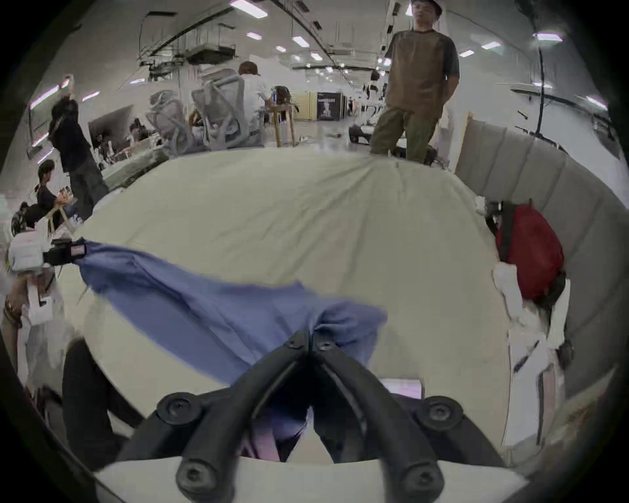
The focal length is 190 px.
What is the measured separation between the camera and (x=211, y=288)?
0.243 meters

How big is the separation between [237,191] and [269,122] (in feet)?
5.454

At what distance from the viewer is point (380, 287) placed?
0.926 ft

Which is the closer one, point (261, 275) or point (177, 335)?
point (177, 335)

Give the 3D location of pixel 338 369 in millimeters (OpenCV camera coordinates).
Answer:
(10, 50, 68)

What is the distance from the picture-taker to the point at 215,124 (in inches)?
43.42

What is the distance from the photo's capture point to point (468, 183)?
24.16 inches

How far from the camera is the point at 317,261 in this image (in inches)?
12.71

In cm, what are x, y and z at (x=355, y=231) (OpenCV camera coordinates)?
(8.6, -4.4, 38.7)

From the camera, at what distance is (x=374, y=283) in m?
0.288

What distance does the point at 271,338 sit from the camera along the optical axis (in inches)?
7.19

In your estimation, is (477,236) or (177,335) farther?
(477,236)

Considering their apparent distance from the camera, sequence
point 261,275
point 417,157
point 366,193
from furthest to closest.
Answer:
point 417,157, point 366,193, point 261,275

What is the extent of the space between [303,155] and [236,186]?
1.383ft

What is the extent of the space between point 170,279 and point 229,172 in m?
0.579

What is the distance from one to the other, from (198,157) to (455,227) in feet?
4.696

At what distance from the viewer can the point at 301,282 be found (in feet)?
0.946

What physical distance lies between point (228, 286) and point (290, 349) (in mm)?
197

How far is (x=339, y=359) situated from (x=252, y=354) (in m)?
0.144

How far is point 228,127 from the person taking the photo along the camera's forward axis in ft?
3.770

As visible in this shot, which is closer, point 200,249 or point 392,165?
point 200,249

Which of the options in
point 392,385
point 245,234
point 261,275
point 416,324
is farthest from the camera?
point 245,234

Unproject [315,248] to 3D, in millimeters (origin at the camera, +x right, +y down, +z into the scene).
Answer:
(1, -5, 345)
